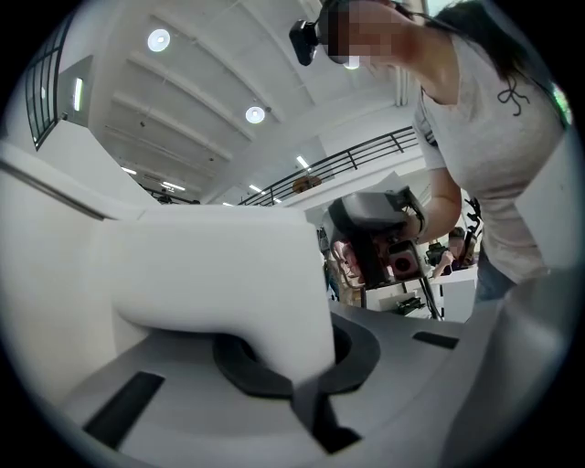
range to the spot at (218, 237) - 5 centimetres.
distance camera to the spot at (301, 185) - 368 centimetres.
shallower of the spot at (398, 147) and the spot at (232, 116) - The spot at (398, 147).
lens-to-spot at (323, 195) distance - 298 centimetres.
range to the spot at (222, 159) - 387 centimetres.
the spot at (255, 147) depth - 363 centimetres.
